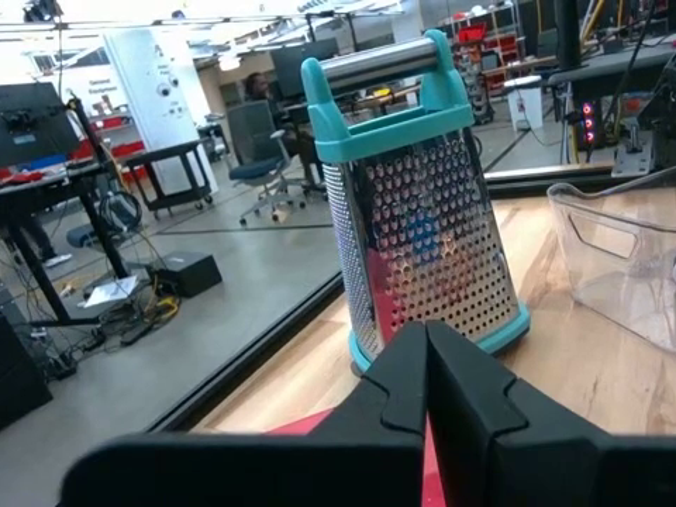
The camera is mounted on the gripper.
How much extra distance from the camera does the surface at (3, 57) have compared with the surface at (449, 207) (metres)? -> Around 3.9 m deeper.
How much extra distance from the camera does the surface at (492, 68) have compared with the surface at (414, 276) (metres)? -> Around 4.6 m deeper.
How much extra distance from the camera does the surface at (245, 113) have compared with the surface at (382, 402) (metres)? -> Around 4.2 m deeper.
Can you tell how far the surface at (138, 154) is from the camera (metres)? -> 4.6 m or so.
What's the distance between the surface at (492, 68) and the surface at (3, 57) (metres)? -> Roughly 4.6 m in a straight line.
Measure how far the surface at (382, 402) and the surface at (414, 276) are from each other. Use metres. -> I get 0.3 m.
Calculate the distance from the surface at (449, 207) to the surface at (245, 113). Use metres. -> Estimated: 4.3 m.
